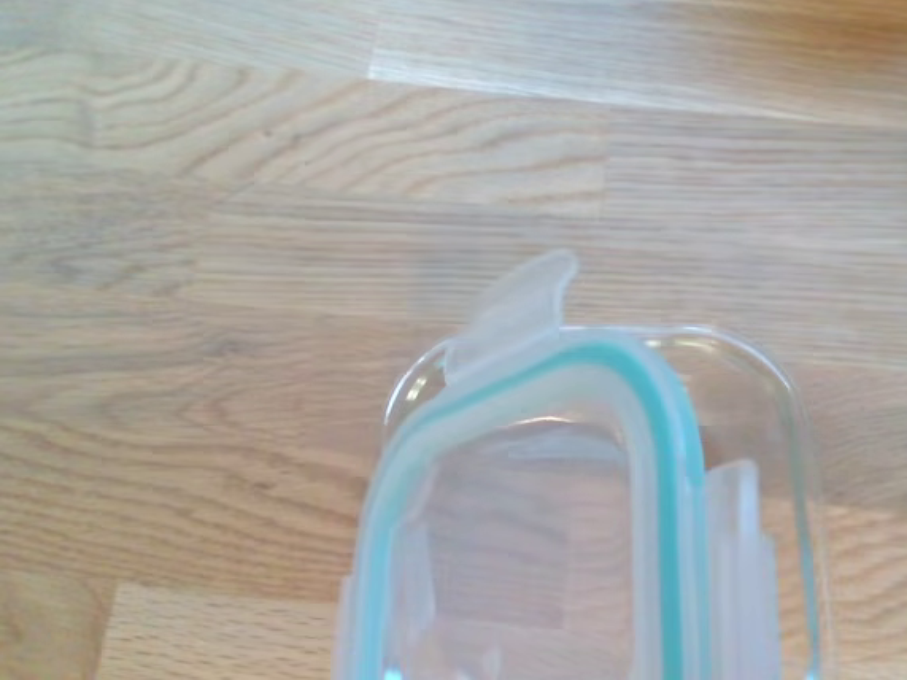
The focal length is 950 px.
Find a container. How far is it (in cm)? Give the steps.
Location: (591, 504)
Opposite edges: (378, 465), (812, 465)
Apparent size = 812 - 378 = 434 px
True size ≈ 15.3 cm
Depth = focal length × true size / apparent size = 950 × 15.3 / 434 = 33.5 cm
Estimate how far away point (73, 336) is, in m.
0.351
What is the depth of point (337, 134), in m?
0.380
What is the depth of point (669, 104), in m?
0.387
